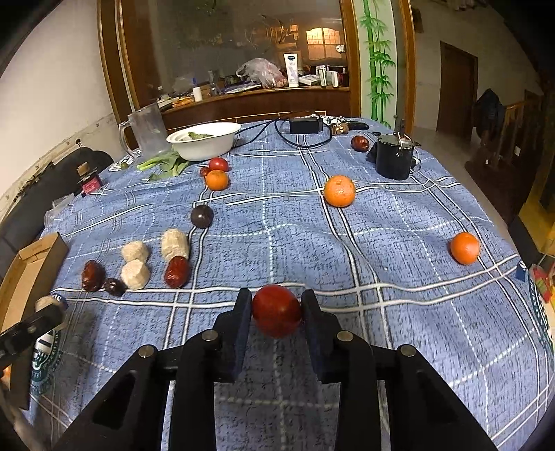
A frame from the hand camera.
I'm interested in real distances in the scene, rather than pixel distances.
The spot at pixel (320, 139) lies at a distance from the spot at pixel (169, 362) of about 442 millimetres.
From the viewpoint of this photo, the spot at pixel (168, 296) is 170 millimetres away.
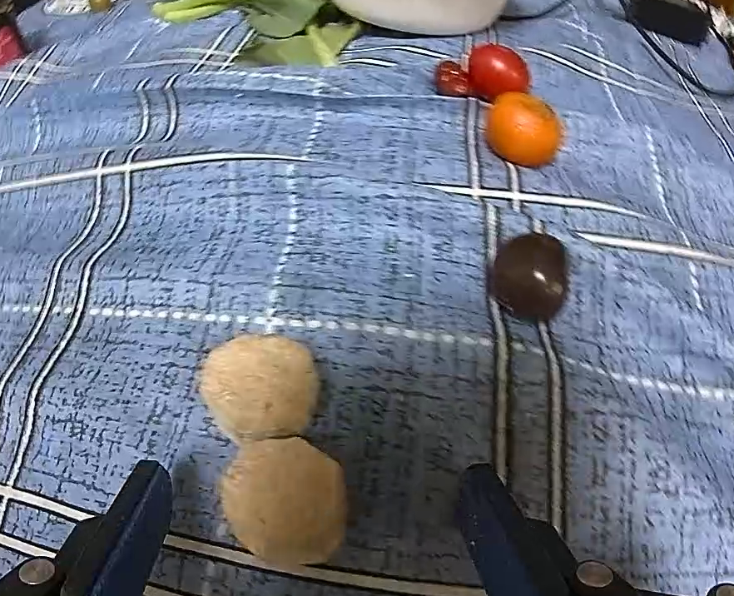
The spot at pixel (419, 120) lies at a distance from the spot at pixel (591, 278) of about 106 millimetres.
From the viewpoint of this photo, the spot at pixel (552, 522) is 116 millimetres away.
